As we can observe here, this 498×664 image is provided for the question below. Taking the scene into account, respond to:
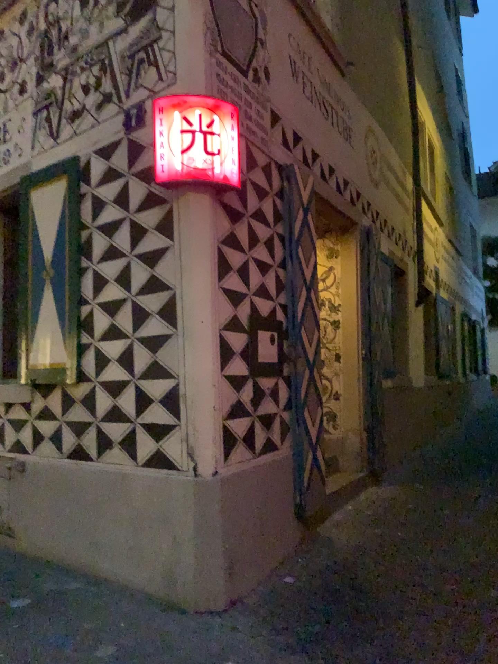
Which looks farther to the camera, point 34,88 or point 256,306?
point 34,88

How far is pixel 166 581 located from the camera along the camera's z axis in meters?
3.19

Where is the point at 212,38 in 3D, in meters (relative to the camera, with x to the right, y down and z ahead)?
(-0.22, -1.78, 3.42)

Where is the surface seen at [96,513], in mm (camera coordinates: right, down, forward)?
(-1006, 1250, 3635)

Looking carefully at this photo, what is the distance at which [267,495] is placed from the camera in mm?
3629

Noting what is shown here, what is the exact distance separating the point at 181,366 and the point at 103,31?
248 cm

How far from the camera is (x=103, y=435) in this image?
366 centimetres

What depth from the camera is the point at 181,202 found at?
3.27 m

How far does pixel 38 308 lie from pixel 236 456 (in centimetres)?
185

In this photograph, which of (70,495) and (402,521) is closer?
(70,495)

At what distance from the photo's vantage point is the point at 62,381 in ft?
13.0

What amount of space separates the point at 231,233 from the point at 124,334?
0.95 meters

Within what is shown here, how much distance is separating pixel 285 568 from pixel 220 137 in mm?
2761

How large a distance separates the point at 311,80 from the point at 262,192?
1.75 metres

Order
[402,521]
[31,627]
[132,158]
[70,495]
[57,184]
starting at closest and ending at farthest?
[31,627] → [132,158] → [70,495] → [57,184] → [402,521]

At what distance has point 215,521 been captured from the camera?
3.08 meters

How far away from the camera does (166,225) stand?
343 cm

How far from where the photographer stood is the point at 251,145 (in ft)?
12.4

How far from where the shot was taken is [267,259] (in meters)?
3.85

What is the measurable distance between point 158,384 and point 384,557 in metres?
1.93

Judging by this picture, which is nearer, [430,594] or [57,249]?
[430,594]

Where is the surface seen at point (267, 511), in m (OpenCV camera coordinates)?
(0.13, 1.22, 3.61)

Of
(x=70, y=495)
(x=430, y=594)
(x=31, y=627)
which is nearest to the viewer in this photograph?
(x=31, y=627)
